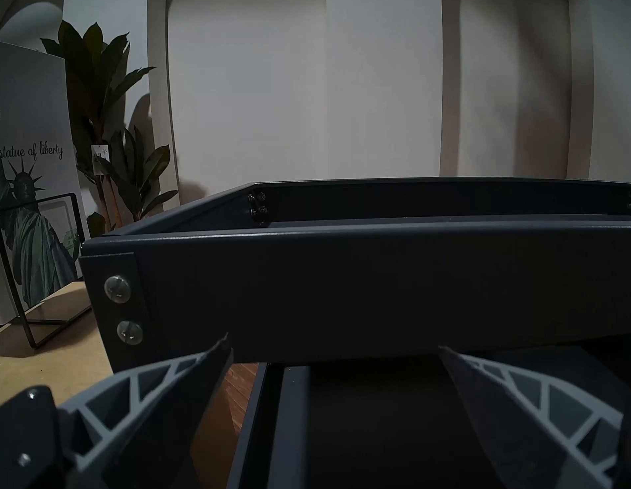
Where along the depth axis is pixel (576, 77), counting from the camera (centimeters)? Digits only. 140.1
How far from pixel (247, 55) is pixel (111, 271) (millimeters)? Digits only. 1706
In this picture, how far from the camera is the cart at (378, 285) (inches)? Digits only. 4.9
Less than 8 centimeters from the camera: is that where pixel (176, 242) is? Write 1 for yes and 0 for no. 0
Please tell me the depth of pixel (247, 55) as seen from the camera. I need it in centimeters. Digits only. 152.4
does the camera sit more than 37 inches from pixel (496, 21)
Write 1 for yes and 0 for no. 1
